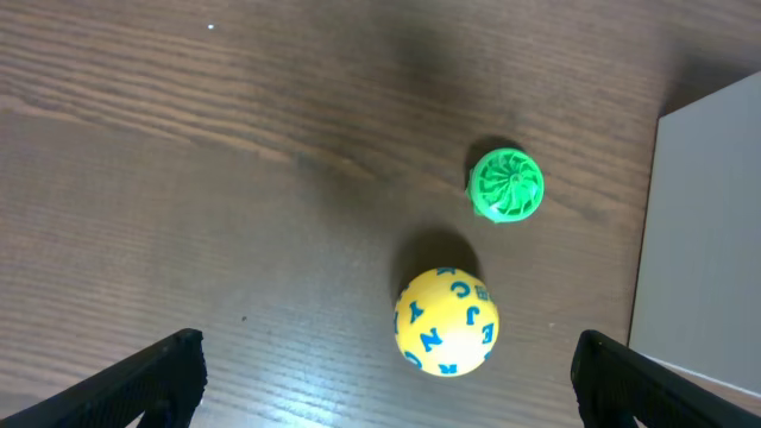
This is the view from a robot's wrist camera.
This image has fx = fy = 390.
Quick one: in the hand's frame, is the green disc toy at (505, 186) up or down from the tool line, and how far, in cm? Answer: 2.7 cm down
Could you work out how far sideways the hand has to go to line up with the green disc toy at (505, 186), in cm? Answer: 8.4 cm to the right
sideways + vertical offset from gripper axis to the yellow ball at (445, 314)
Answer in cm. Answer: 3.6 cm to the right, 7.5 cm down
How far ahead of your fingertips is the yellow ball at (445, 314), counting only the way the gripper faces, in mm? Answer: Roughly 101 mm
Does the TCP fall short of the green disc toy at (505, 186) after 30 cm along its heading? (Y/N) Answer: N
